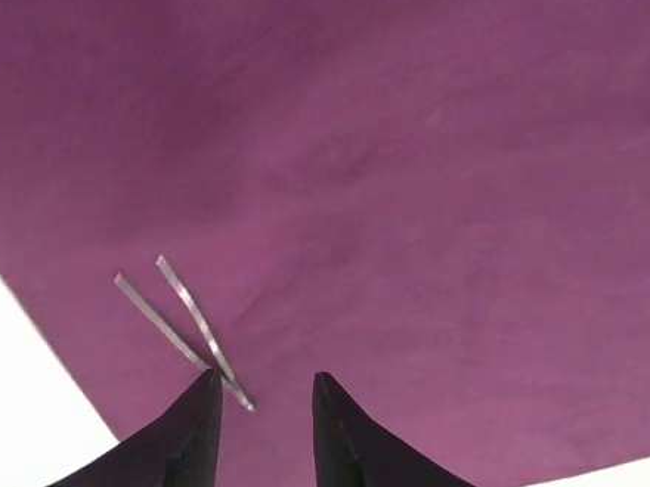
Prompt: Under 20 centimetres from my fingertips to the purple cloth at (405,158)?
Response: yes

